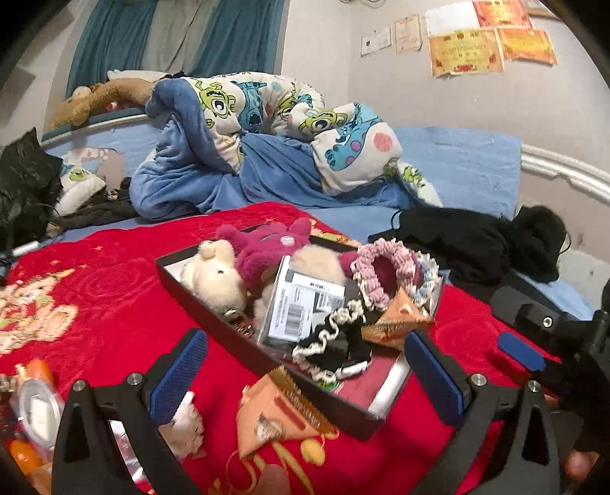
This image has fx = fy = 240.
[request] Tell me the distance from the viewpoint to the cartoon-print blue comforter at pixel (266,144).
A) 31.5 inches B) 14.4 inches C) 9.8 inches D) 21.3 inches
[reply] A)
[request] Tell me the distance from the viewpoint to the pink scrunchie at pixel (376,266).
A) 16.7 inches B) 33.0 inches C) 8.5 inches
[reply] C)
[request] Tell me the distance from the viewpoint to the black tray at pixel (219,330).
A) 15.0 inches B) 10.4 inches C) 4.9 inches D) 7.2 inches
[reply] D)
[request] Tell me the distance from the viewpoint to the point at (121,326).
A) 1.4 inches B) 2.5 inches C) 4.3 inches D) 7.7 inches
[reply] D)
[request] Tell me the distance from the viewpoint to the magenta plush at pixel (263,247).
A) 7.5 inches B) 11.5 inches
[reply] A)
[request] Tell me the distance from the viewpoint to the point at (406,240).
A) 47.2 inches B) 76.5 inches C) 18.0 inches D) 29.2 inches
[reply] C)
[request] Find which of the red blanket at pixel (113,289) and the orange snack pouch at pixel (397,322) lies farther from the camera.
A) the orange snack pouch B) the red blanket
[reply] B)
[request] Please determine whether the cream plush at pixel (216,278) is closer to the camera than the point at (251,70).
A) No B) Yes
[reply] B)
